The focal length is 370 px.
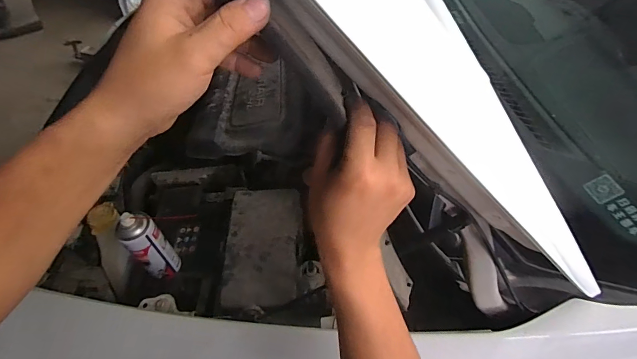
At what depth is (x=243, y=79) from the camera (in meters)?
1.12

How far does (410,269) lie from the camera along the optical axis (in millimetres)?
621

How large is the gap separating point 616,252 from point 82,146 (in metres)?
0.65

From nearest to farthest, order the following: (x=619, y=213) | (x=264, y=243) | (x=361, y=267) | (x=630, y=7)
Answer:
1. (x=361, y=267)
2. (x=619, y=213)
3. (x=264, y=243)
4. (x=630, y=7)

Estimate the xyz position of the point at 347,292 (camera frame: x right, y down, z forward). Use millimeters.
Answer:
(24, 93, 309)

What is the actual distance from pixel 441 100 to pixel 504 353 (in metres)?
0.53

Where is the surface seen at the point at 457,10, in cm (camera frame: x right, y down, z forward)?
(36.8, -44.7, 98.0)

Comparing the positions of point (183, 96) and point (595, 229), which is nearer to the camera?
point (183, 96)

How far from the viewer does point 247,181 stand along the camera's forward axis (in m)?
0.95

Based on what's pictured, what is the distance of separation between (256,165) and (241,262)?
299mm

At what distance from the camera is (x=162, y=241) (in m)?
0.71

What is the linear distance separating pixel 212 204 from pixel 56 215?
639mm

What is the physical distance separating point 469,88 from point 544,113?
192 mm

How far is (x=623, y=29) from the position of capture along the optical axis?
154.0 cm

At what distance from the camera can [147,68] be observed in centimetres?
21.7

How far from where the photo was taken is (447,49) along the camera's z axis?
630 mm

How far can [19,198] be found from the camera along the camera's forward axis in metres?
0.23

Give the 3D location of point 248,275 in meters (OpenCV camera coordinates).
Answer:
(-0.135, 0.184, 0.715)

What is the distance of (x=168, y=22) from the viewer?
0.22 meters

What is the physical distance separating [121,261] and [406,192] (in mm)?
731

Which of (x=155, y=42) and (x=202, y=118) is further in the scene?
(x=202, y=118)

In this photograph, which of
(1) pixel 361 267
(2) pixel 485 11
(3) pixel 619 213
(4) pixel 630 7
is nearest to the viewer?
(1) pixel 361 267

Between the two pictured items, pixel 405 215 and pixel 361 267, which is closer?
pixel 361 267
